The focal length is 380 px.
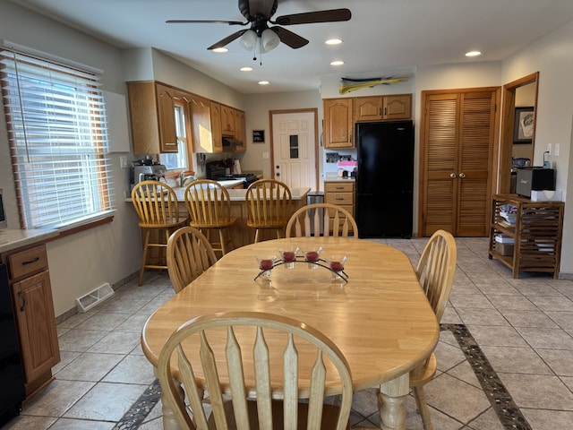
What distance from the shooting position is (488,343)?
2.45 metres

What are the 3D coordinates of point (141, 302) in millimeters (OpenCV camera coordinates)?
(-1240, 749, 3295)

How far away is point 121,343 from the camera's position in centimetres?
257

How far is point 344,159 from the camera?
597 centimetres

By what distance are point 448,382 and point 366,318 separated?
1114mm

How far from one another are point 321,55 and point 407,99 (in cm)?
170

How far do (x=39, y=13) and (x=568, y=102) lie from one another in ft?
14.1

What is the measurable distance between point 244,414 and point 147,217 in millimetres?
3017

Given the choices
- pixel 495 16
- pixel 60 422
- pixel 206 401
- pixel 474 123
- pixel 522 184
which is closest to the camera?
pixel 206 401

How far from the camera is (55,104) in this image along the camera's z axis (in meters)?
2.94

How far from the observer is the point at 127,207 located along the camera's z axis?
12.7 ft

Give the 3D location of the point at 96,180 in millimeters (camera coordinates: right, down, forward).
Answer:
(-1693, -307, 3420)

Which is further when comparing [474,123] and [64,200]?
[474,123]

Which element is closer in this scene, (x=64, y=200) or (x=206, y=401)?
(x=206, y=401)

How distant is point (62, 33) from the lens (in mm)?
3000

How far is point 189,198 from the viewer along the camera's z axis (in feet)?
11.9

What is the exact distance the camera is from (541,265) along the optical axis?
141 inches

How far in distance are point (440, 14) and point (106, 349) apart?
349 cm

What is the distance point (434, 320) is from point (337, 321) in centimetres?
31

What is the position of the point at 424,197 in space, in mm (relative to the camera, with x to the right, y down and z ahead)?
(1914, -242, 5316)

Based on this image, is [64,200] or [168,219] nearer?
[64,200]

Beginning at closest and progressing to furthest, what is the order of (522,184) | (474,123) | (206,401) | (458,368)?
1. (206,401)
2. (458,368)
3. (522,184)
4. (474,123)

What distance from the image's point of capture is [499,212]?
13.3 ft
